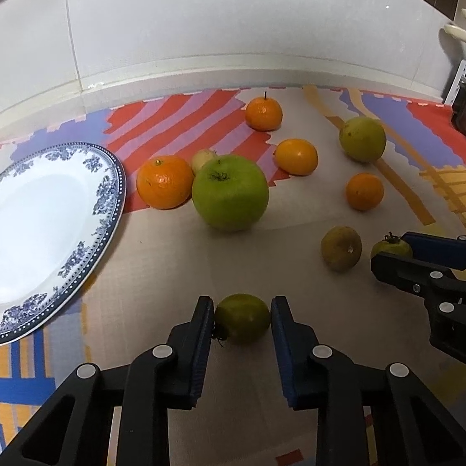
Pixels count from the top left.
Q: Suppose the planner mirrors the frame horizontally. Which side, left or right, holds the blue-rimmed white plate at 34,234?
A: Right.
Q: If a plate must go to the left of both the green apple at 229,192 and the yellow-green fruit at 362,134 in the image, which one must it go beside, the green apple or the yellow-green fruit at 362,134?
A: The green apple.
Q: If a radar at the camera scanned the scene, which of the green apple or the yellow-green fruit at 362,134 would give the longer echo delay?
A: The yellow-green fruit.
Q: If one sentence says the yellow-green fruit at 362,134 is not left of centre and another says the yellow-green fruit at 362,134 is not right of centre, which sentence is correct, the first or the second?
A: The first.
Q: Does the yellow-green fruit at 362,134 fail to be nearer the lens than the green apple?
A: Yes.
